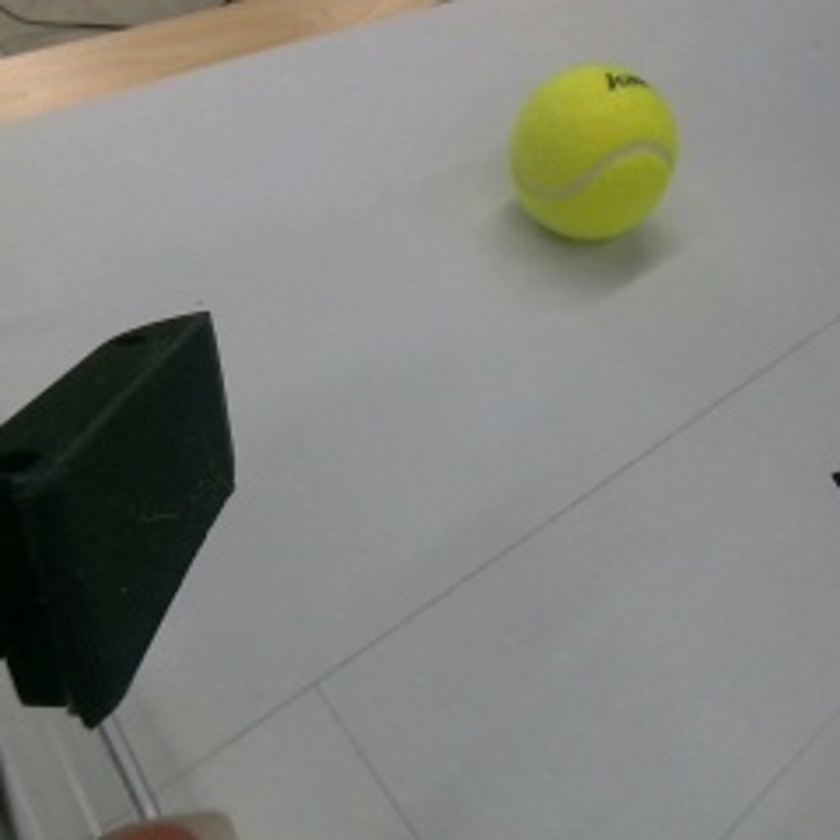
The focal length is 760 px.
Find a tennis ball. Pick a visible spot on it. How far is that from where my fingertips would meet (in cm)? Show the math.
Where the fingertips would meet: pixel (530, 387), depth ≈ 10.8 cm
Tennis ball: pixel (593, 148), depth ≈ 27.2 cm
Forward = object depth - fingertip depth = 27.2 - 10.8 = 16.4 cm
Right of the fingertips ≈ 3.0 cm
Down from the fingertips ≈ -9.3 cm
Straight-line distance = √(forward² + right² + down²) = √(16.4² + 3.0² + (-9.3)²) = 19.1 cm
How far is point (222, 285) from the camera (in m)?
0.284
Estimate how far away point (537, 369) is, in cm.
27.1
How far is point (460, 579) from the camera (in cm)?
21.8
